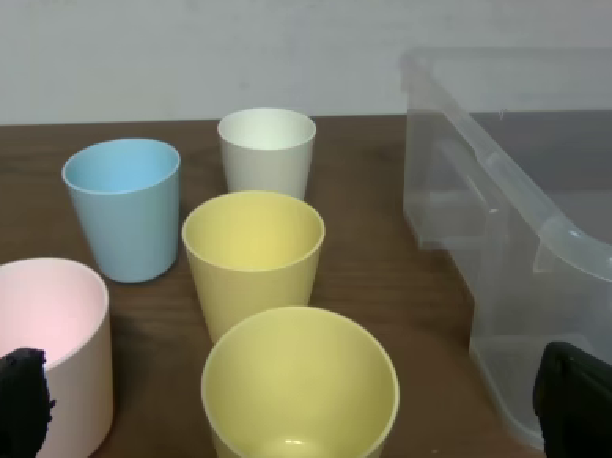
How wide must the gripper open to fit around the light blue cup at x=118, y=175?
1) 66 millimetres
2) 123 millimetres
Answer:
1) 66 millimetres
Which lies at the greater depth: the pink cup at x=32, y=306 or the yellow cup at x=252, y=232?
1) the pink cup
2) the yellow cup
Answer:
2) the yellow cup
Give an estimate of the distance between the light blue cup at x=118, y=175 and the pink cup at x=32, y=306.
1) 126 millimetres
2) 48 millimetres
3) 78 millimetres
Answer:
1) 126 millimetres
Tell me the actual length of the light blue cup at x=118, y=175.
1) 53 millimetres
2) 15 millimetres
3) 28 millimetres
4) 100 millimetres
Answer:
4) 100 millimetres
